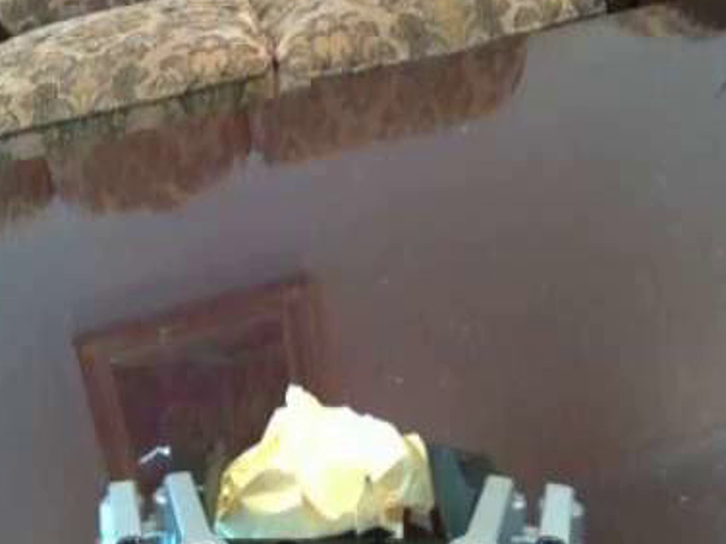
I'm checking: pixel 315,182 further than 200 millimetres from the camera? -> yes
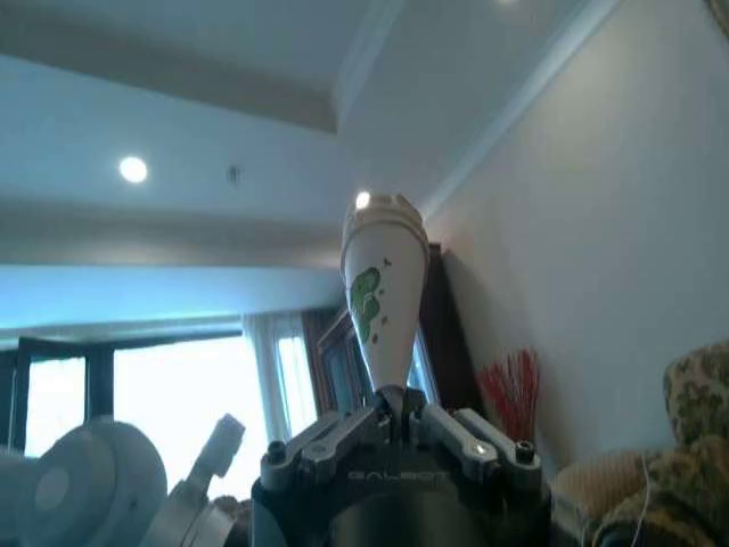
I'm checking: pixel 444,190 further than 1000 millimetres from the camera? -> yes
